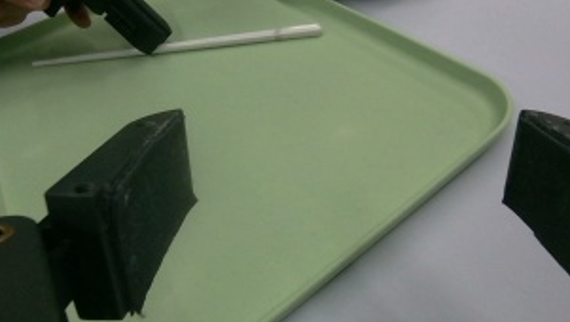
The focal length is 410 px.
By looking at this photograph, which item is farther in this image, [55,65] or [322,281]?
[55,65]

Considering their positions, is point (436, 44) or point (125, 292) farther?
point (436, 44)

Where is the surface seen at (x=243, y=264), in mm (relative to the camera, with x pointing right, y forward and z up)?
(-18, 192, -47)

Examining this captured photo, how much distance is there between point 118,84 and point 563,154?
12.07 inches

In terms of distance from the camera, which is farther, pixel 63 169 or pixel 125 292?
pixel 63 169

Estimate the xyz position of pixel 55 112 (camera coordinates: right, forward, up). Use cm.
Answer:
(-16.3, 31.1, 3.5)

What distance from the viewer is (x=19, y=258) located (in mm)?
67

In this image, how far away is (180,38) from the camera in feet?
1.142

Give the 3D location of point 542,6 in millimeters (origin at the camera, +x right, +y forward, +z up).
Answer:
(188, 279, 113)

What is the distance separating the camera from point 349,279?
177mm

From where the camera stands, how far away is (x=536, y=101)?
219 millimetres

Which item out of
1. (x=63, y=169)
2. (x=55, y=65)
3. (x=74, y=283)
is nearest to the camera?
(x=74, y=283)

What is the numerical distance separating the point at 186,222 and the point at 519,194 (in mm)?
164

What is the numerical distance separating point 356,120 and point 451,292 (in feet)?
0.365

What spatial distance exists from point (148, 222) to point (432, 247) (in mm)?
132

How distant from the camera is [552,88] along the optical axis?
8.79 inches

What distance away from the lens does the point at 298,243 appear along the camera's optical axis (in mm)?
192

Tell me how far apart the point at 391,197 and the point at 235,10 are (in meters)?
0.243

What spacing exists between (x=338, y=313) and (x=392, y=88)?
142 mm

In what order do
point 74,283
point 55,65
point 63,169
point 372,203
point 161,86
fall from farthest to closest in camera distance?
point 55,65 → point 161,86 → point 63,169 → point 372,203 → point 74,283

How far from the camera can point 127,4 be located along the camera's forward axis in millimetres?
313

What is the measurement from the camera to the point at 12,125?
12.15 inches

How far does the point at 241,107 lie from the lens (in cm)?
26.9
